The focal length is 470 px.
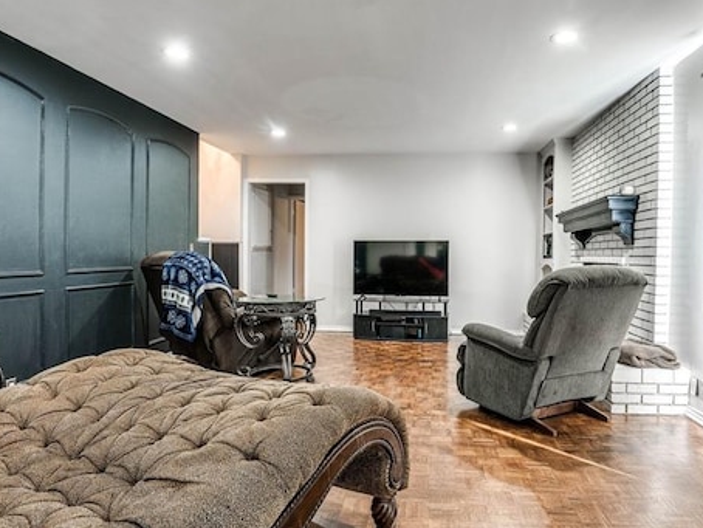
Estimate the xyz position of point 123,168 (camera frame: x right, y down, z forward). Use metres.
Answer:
(-1.95, -0.83, 4.19)

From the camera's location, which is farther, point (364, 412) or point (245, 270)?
point (245, 270)

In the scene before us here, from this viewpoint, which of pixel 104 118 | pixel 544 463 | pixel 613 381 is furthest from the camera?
pixel 104 118

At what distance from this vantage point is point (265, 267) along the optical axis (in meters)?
7.20

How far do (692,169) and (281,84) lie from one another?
9.87 feet

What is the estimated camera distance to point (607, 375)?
289cm

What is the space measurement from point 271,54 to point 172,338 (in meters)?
2.13

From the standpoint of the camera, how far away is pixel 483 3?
7.67 feet

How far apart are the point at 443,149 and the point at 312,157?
1799mm

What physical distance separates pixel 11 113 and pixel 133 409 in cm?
264

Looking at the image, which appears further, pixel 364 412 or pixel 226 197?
pixel 226 197

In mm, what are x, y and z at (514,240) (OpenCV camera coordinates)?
(2168, -305, 5975)

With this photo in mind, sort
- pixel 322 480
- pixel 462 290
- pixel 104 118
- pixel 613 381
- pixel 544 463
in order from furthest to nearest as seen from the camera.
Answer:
pixel 462 290
pixel 104 118
pixel 613 381
pixel 544 463
pixel 322 480

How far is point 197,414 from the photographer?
4.64ft

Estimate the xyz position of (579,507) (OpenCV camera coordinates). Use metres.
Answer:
(0.95, 1.01, 1.88)

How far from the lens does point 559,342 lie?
100 inches

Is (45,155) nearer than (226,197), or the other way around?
(45,155)

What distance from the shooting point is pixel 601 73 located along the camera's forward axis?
323cm

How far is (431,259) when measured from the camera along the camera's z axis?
589 centimetres

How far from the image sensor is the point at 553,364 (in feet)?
8.65

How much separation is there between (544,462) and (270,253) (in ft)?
18.6

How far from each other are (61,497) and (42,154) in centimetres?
299

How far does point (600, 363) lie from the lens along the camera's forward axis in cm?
279
